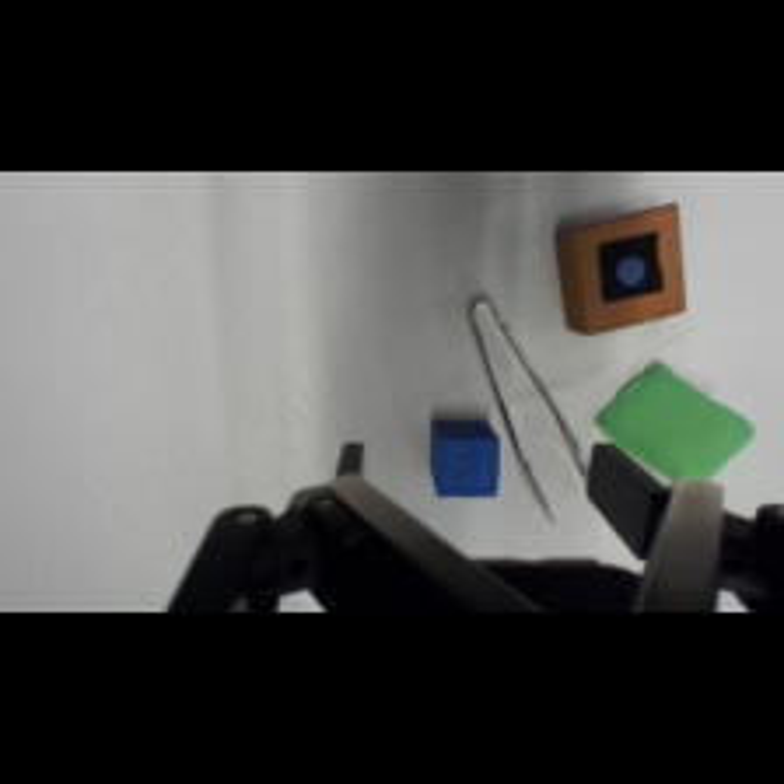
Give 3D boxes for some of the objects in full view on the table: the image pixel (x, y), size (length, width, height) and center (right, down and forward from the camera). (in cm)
brown wooden box: [586, 309], [9.2, 8.9, 4.1], [19.7, -10.4, 37.4] cm
blue cube: [463, 453], [6.1, 5.8, 4.9], [6.7, 6.0, 40.6] cm
green cloth: [663, 421], [10.2, 8.5, 4.6], [26.5, 3.3, 40.3] cm

